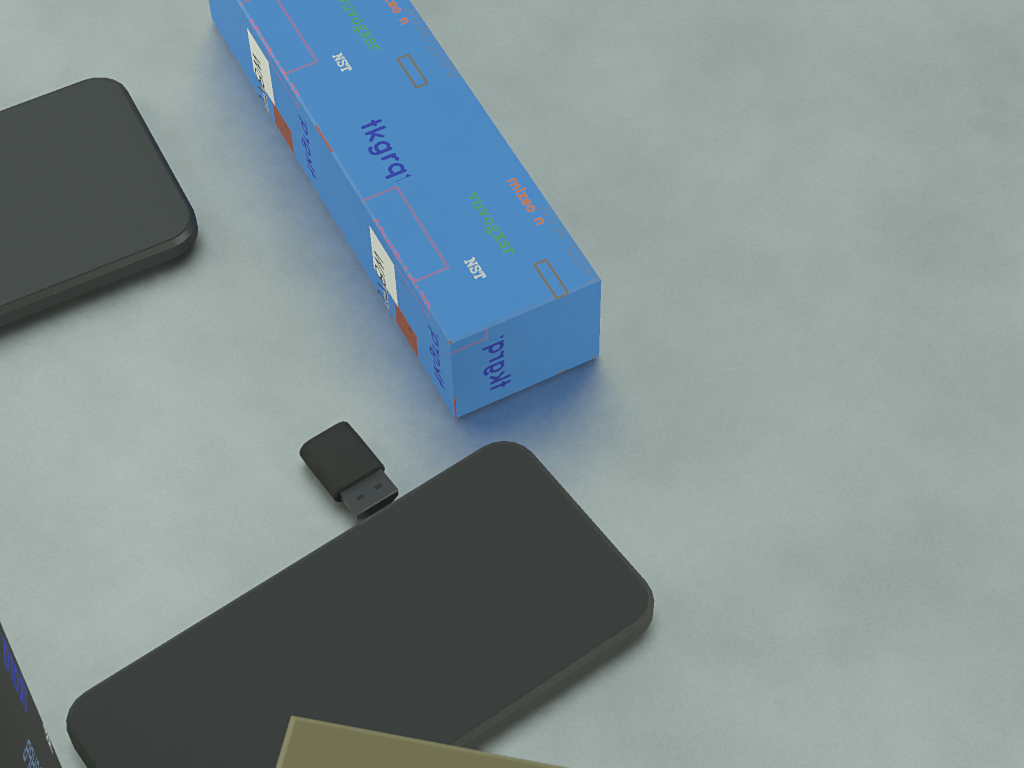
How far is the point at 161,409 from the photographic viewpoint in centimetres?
64.7

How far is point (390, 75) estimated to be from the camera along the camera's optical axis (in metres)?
0.67

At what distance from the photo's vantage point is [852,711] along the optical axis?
1.928 ft

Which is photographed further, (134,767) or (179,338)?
(179,338)

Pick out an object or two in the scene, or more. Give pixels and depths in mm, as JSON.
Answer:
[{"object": "plug", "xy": [349, 470], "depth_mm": 624}]

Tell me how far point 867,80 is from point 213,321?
22.5cm

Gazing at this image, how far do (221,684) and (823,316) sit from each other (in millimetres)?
211

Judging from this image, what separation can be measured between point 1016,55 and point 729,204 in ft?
0.38

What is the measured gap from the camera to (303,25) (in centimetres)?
68.1

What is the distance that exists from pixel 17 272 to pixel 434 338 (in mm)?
134

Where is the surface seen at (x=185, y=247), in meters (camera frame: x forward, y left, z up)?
(0.677, 0.100, 0.042)

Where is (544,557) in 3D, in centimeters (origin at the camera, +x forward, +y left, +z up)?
(60.7, -0.9, -4.7)

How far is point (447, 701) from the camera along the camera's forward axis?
582 millimetres

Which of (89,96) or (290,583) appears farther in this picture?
(89,96)

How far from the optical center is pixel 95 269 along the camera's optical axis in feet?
2.19

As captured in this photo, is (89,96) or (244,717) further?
(89,96)

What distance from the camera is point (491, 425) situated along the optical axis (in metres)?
0.64

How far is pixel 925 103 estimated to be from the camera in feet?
2.33
